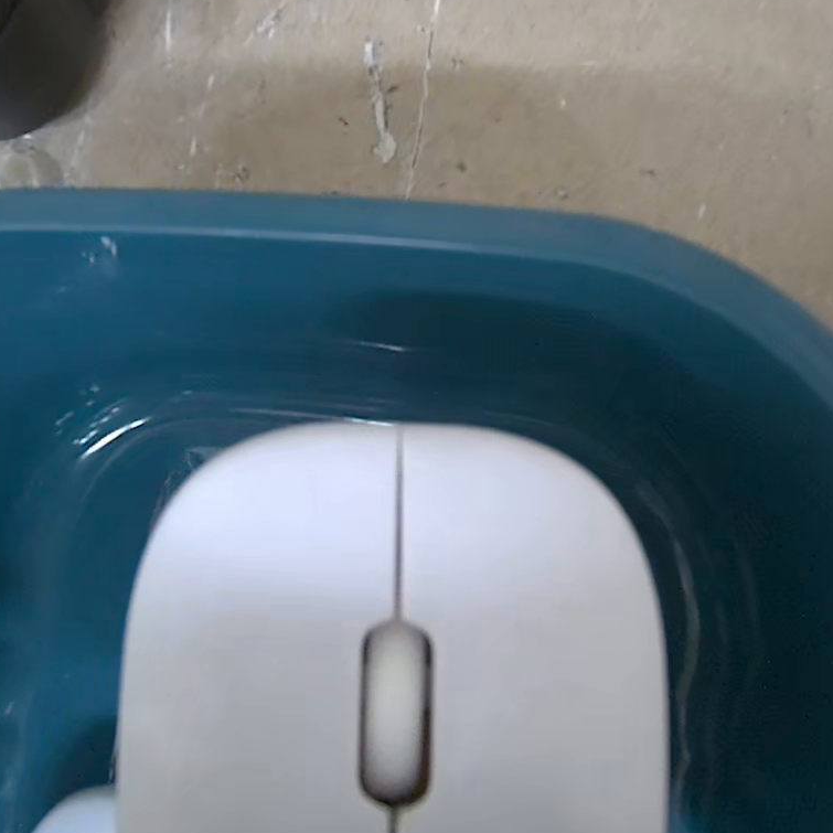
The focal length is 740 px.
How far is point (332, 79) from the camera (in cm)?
16.4
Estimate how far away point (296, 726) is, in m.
0.071
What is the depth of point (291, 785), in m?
0.071
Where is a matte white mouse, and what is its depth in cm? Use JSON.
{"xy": [394, 706], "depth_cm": 7.2}
